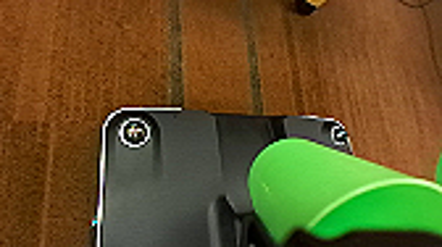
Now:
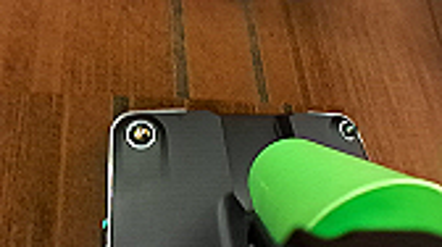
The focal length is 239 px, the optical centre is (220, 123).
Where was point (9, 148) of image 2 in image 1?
out of view
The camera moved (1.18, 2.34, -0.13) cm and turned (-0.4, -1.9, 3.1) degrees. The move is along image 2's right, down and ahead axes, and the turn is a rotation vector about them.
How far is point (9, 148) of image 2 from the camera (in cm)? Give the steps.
Match in image 1: out of view, so can't triangulate
Depth by eye ~ 61.9 cm
